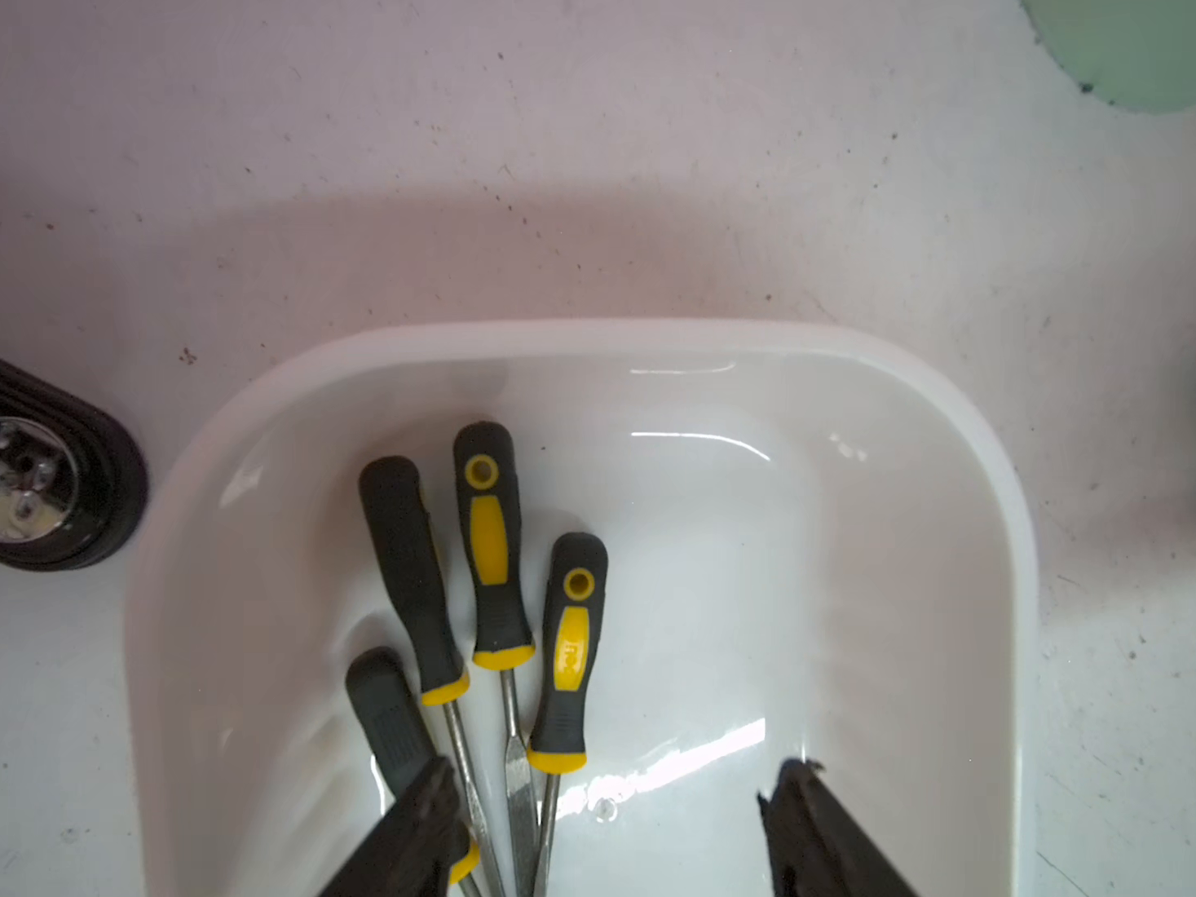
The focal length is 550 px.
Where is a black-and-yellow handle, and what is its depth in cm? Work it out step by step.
Pixel: (486, 453)
Opposite edges: (480, 422), (504, 668)
Apparent size = sqrt((504 - 480)^2 + (668 - 422)^2) = 247 px
True size ≈ 6.3 cm
Depth = focal length * true size / apparent size = 550 * 6.3 / 247 = 14.0 cm
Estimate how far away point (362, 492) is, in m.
0.141
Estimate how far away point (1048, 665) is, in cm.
18.3
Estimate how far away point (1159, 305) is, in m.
0.181
